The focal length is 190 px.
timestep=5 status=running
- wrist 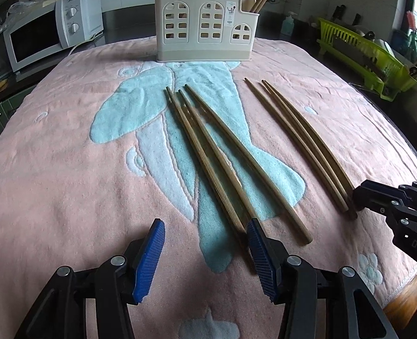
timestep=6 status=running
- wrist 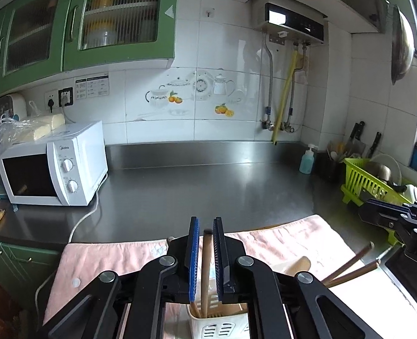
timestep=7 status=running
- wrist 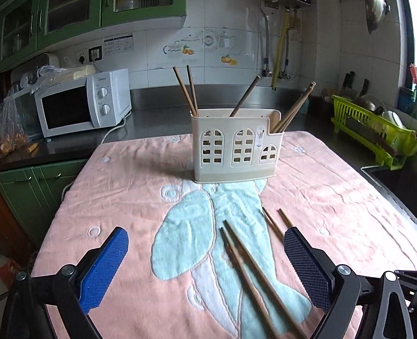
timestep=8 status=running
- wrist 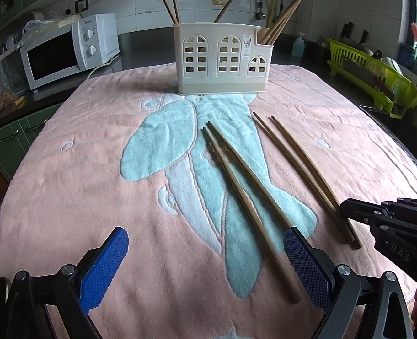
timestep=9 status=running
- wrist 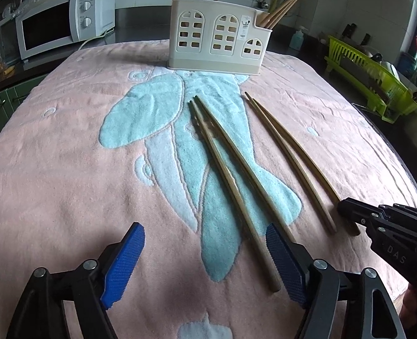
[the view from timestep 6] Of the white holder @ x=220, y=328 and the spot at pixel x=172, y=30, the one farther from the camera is the spot at pixel x=172, y=30.
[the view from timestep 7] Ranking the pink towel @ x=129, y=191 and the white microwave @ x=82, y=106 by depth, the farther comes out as the white microwave.
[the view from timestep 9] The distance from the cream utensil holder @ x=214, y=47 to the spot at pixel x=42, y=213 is 35.6 cm.
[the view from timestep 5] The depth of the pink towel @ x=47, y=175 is 14.2 cm.
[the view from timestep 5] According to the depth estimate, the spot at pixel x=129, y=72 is 28.4 cm from the camera.
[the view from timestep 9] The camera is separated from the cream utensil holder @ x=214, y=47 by 30.2 cm.
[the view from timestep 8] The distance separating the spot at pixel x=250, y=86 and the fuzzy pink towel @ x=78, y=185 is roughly 35.1 cm.
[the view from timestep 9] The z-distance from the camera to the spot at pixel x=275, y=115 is 26.9 cm.
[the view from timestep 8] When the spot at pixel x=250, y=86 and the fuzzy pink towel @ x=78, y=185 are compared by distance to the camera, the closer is the fuzzy pink towel @ x=78, y=185.
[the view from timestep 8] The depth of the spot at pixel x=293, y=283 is 12.9 cm.
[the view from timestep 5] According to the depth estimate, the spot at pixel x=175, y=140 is 18.4 cm from the camera.
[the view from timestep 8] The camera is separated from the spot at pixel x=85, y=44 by 54.0 cm.
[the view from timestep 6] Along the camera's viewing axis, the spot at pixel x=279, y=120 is 98.7 cm out.
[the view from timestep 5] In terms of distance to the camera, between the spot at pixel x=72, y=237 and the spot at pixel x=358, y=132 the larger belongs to the spot at pixel x=358, y=132.
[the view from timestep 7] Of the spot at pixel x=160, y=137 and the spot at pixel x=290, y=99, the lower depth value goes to the spot at pixel x=160, y=137.
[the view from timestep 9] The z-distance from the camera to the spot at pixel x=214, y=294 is 11.3 cm.
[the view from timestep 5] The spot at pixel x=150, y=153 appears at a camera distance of 17.1 cm.
